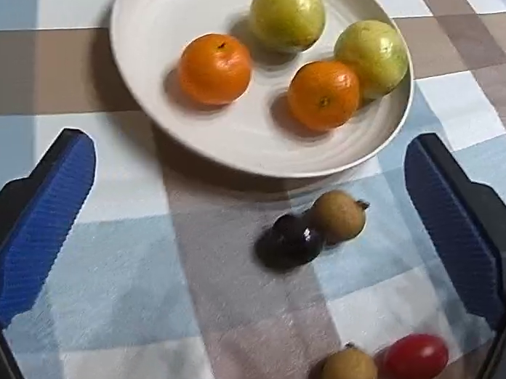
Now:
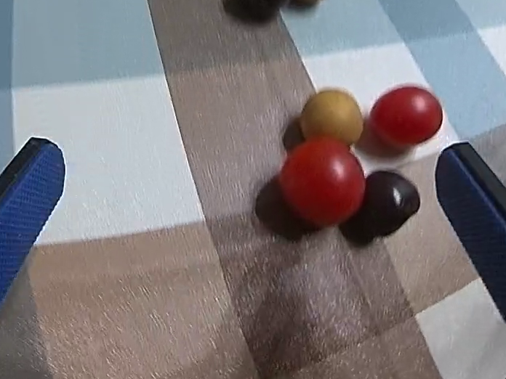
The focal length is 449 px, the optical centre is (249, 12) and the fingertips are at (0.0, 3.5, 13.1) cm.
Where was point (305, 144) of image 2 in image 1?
out of view
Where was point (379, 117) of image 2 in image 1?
[391, 364]
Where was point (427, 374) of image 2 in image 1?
out of view
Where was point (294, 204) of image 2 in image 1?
out of view
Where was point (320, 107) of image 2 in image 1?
[341, 372]
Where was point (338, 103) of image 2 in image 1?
[357, 366]
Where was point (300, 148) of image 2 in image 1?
out of view
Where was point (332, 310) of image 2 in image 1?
out of view
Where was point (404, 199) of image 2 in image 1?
out of view
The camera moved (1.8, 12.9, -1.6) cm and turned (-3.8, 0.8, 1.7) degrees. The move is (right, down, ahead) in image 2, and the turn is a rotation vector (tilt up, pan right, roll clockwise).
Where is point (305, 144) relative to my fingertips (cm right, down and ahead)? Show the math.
In image 1: out of view, so can't triangulate
Depth by eye ≈ 18.3 cm
Right of the camera ≈ 2.4 cm
Down from the camera ≈ 5.6 cm
From the fingertips = (right, down, depth) - fingertips = (2.4, 5.6, 18.3) - (0.0, 3.5, 13.1) = (2.4, 2.1, 5.2) cm
If I closed now, would that point be between the fingertips? no
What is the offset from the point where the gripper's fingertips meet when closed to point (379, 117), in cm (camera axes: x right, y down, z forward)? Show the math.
In image 1: (391, 364)
Lens distortion: too large to triangulate
Depth by eye ≈ 21.3 cm
Right of the camera ≈ 6.5 cm
Down from the camera ≈ 5.2 cm
From the fingertips = (right, down, depth) - fingertips = (6.5, 5.2, 21.3) - (0.0, 3.5, 13.1) = (6.5, 1.7, 8.2) cm
If I closed now, would that point be between the fingertips? no
